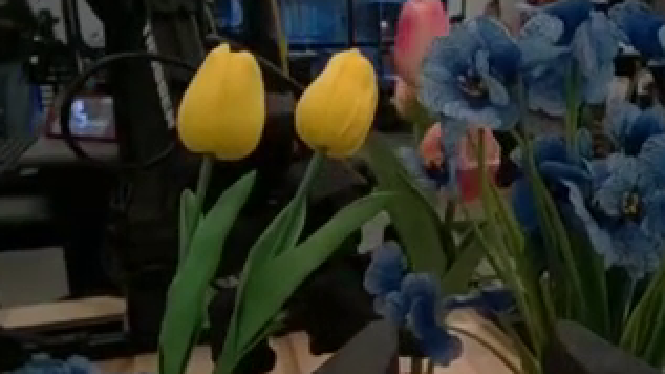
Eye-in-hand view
For the yellow bud at (223, 110), the width is 3 cm.
The image puts the yellow bud at (223, 110) at a depth of 27 cm.
